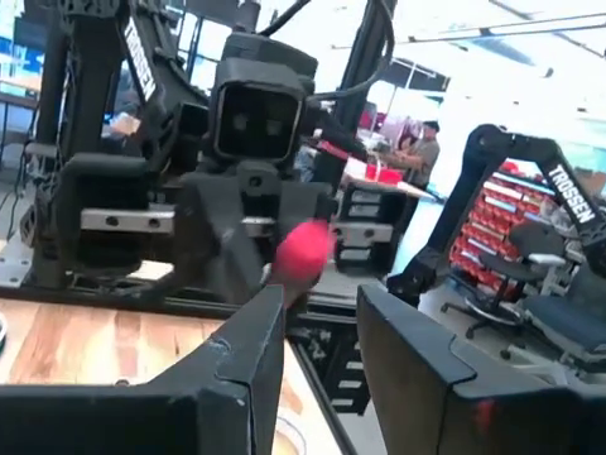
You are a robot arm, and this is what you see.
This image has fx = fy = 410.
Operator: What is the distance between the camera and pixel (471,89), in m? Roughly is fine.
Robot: 4.9m.
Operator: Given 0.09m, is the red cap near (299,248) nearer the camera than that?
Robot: No.
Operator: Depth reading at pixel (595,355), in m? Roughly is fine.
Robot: 2.4m.
